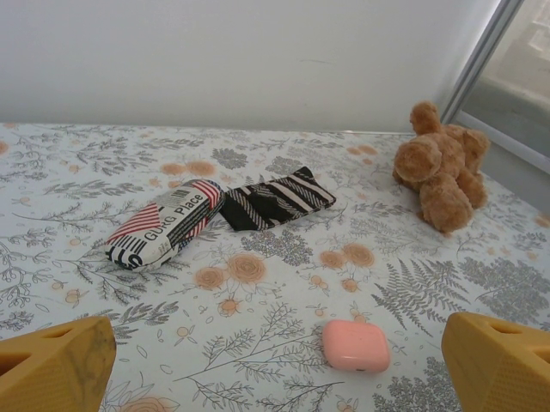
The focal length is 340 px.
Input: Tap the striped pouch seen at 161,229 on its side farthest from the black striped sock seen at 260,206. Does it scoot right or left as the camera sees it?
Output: right
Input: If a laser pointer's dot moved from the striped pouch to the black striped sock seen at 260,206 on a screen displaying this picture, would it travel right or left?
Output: right
